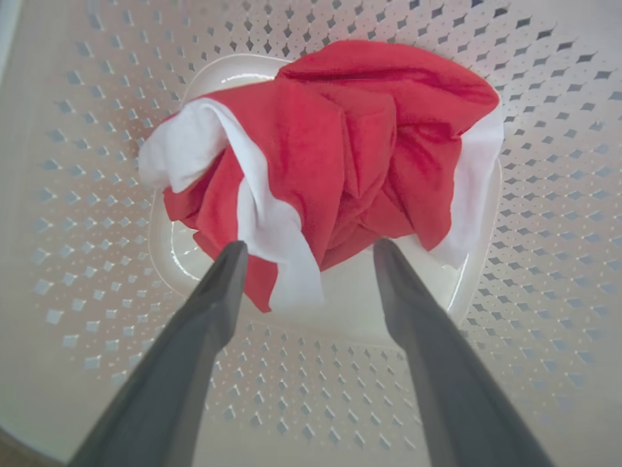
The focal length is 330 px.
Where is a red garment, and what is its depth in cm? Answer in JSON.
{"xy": [353, 133], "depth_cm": 17.7}
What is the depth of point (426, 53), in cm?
19.3
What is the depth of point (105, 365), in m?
0.15
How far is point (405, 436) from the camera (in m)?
0.18
